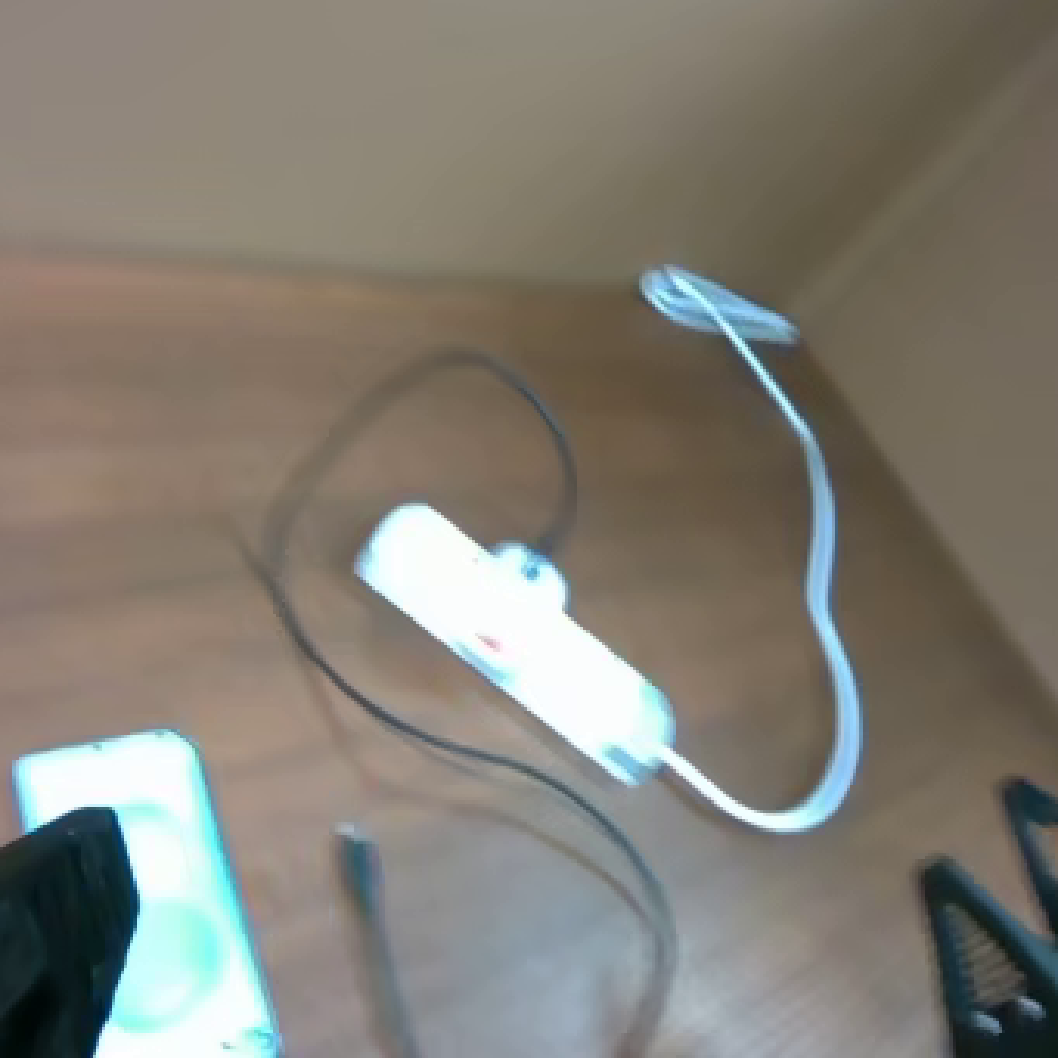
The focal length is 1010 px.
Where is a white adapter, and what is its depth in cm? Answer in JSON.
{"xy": [485, 597], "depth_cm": 55.0}
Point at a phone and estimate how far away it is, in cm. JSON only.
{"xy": [187, 1009], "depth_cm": 39.1}
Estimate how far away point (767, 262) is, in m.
1.028
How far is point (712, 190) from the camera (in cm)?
87.7
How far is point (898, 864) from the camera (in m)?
0.696
